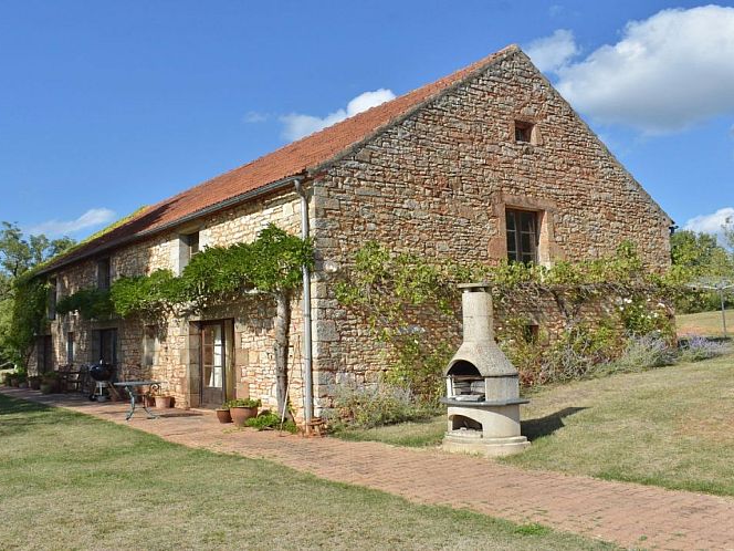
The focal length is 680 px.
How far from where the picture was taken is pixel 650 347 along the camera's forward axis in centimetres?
1434

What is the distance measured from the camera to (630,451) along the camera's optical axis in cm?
747

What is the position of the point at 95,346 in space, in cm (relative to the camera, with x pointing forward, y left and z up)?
(1835, 738, -194)

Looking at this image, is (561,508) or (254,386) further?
(254,386)

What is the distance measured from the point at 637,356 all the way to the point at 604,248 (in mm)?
2567

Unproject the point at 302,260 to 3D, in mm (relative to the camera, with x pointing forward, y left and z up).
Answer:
(10282, 981, 227)

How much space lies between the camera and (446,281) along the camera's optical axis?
11946 mm

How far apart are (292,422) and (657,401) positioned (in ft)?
17.7

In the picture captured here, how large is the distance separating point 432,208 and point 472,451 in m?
5.13

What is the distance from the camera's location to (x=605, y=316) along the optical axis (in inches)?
576

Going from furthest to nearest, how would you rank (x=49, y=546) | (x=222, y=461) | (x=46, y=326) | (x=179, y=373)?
(x=46, y=326) → (x=179, y=373) → (x=222, y=461) → (x=49, y=546)

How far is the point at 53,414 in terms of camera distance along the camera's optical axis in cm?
1379

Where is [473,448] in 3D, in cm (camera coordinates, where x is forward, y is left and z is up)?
(834, -130, -212)

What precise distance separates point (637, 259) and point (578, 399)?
5928 mm

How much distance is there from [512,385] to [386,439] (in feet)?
6.78

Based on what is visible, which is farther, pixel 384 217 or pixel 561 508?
pixel 384 217

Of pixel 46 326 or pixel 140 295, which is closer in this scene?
pixel 140 295

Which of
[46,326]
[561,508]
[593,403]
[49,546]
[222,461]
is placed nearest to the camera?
[49,546]

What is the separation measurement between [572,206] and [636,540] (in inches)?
417

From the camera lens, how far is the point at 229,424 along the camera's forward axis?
11.6 meters

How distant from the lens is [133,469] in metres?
7.77

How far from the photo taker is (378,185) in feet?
37.7

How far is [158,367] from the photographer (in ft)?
49.4
